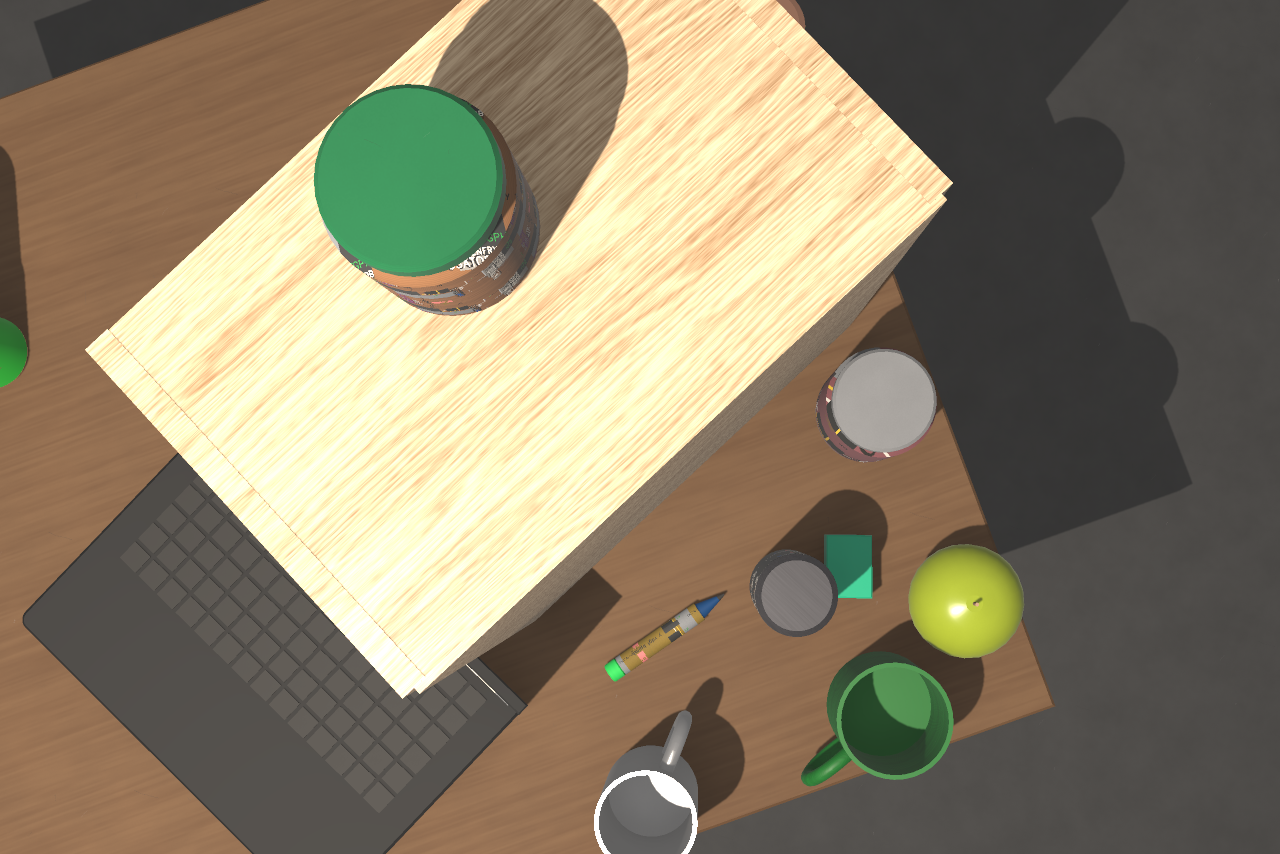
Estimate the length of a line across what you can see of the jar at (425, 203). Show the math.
Actual size ≈ 7.4 cm
Edges: (373, 278), (486, 117)
Size in the image = √((486 − 373)² + (278 − 117)²) = 197 px
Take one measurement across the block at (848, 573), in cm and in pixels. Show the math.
Actual size ≈ 4.3 cm
Edges: (848, 535), (848, 597)
Size in the image = 597 − 535 = 62 px
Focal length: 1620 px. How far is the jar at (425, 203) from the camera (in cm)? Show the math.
Distance from the camera = focal length × actual size / size in the image = 1620 × 7.4 / 197 = 60.9 cm
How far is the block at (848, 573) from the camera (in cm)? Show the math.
Distance from the camera = focal length × actual size / size in the image = 1620 × 4.3 / 62 = 112.4 cm
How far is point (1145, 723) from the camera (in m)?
1.88
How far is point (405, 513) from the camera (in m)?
0.70
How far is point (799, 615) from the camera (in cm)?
103.3
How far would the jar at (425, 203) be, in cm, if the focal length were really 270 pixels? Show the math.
Distance from the camera = focal length × actual size / size in the image = 270 × 7.4 / 197 = 10.1 cm
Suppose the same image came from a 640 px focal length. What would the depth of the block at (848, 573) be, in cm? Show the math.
Distance from the camera = focal length × actual size / size in the image = 640 × 4.3 / 62 = 44.4 cm
